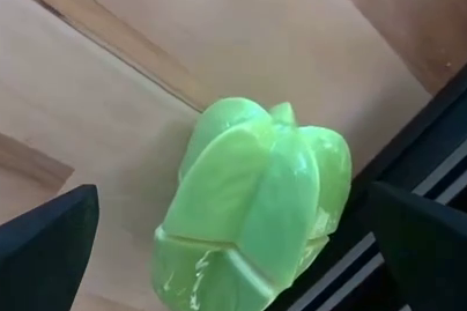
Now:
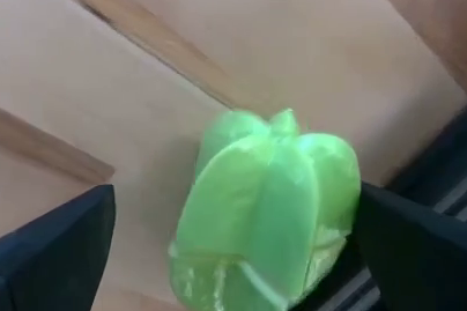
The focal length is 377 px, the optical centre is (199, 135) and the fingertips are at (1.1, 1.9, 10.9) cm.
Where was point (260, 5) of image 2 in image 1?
[222, 2]
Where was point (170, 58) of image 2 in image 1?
[131, 57]
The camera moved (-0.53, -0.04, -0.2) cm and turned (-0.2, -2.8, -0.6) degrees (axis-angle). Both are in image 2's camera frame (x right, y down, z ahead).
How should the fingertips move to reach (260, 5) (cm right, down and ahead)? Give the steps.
In image 1: (222, 2)
Lens distortion: small
Without the rotation = (222, 2) rotated by (0.2, 2.8, 0.6) degrees = (242, 0)
Shift in x = 242 - 260 = -18 px
Pixels from centre = 242 - 199 = 43 px
Depth = (focal length · move right - pixels from centre · move ahead) / shift = (377 · (-0.53) - 43 · (-0.2)) / (-18) = (-199.81 - (-8.6)) / (-18) = -191.21 / (-18) = 10.6 cm
Right of the camera = (x - centre x) · depth / focal length = (260 - 199) · 10.6 / 377 = 1.7 cm
Down from the camera = (y - centre y) · depth / focal length = (5 - 135) · 10.6 / 377 = -3.7 cm
From the fingertips = (right, down, depth) - fingertips = (1.7, -3.7, 10.6) - (1.1, 1.9, 10.9) = (0.6, -5.6, -0.3) cm
Between the fingers? no
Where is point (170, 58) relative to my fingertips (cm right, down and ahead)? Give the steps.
In image 1: (131, 57)
Lens distortion: small
Without the rotation = (131, 57) rotated by (0.2, 2.8, 0.6) degrees = (151, 56)
Shift in x = 151 - 170 = -19 px
Pixels from centre = 151 - 199 = -48 px
Depth = (focal length · move right - pixels from centre · move ahead) / shift = (377 · (-0.53) - (-48) · (-0.2)) / (-19) = (-199.81 - 9.6) / (-19) = -209.41 / (-19) = 11.0 cm
Right of the camera = (x - centre x) · depth / focal length = (170 - 199) · 11.0 / 377 = -0.8 cm
Down from the camera = (y - centre y) · depth / focal length = (58 - 135) · 11.0 / 377 = -2.2 cm
From the fingertips = (right, down, depth) - fingertips = (-0.8, -2.2, 11.0) - (1.1, 1.9, 10.9) = (-1.9, -4.1, 0.1) cm
Between the fingers? no
